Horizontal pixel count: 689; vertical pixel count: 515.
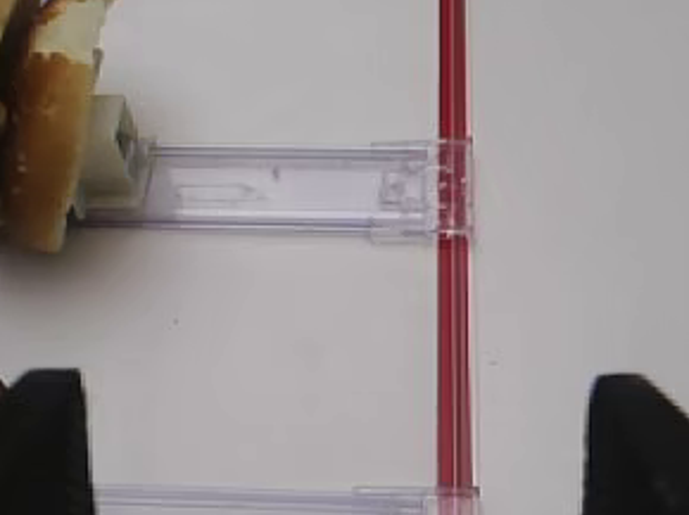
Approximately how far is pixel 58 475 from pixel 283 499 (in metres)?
0.25

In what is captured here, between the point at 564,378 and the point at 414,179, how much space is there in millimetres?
88

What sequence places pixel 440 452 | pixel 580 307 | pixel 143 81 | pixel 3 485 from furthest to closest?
pixel 143 81 → pixel 580 307 → pixel 440 452 → pixel 3 485

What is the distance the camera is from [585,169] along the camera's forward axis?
0.41 meters

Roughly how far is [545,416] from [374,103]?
13.3 cm

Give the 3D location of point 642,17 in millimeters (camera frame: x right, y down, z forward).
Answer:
(114, -92, 439)

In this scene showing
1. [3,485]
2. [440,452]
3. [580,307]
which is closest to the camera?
[3,485]

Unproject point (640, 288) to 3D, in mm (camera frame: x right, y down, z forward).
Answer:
(96, 10, 381)

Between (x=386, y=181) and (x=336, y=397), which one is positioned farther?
(x=386, y=181)

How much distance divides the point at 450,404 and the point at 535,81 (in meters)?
0.13

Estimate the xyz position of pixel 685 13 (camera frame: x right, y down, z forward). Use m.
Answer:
(0.131, -0.094, 0.440)

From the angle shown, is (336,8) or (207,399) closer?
(207,399)

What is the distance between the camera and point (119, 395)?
0.37 metres

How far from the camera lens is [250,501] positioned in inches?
13.81

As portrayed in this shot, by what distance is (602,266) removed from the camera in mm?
385

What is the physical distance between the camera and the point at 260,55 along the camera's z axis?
439 millimetres

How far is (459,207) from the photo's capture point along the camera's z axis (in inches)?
15.73

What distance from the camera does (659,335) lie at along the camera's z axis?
1.221 ft

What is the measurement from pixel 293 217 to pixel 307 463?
88 millimetres

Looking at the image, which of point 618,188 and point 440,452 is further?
point 618,188

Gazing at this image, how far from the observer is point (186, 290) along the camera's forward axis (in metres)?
0.39

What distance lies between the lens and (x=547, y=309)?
1.243ft

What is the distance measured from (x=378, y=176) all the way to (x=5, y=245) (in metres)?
0.13
